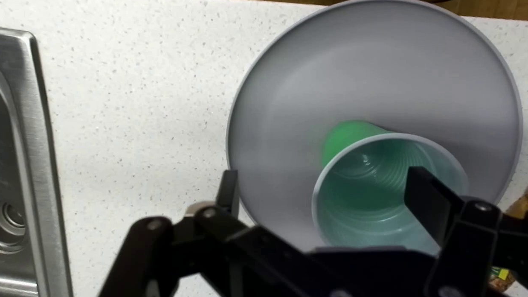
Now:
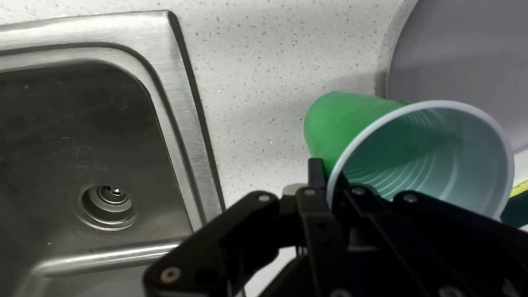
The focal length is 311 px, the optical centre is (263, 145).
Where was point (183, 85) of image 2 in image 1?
[33, 103]
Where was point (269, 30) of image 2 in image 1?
[119, 69]
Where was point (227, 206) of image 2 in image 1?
[69, 246]
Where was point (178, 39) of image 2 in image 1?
[35, 59]
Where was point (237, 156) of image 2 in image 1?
[83, 191]
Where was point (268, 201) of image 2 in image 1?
on the gripper
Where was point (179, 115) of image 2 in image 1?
[28, 132]
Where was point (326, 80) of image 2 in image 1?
[174, 131]
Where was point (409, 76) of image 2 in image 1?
[258, 146]
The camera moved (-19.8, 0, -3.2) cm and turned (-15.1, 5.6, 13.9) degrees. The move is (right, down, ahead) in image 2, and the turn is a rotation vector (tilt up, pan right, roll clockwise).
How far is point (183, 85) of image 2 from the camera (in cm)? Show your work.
Same point in image 1: (33, 103)
Lens distortion: small
Without the rotation = (33, 103) rotated by (15.1, -5.6, -13.9) degrees = (-46, 79)
Shift in x = -46 - 183 = -229 px
Pixels from centre = -46 - 263 = -309 px
Depth = (focal length × move right - pixels from centre × move ahead) / shift = (311 × (-19.8) - (-309) × (-3.2)) / (-229) = (-6157.8 - 988.8) / (-229) = -7146.6 / (-229) = 31.2 cm
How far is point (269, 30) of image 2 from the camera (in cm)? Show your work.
Same point in image 1: (119, 69)
Lens distortion: small
Without the rotation = (119, 69) rotated by (15.1, -5.6, -13.9) degrees = (37, 16)
Shift in x = 37 - 269 = -232 px
Pixels from centre = 37 - 263 = -226 px
Depth = (focal length × move right - pixels from centre × move ahead) / shift = (311 × (-19.8) - (-226) × (-3.2)) / (-232) = (-6157.8 - 723.2) / (-232) = -6881 / (-232) = 29.7 cm
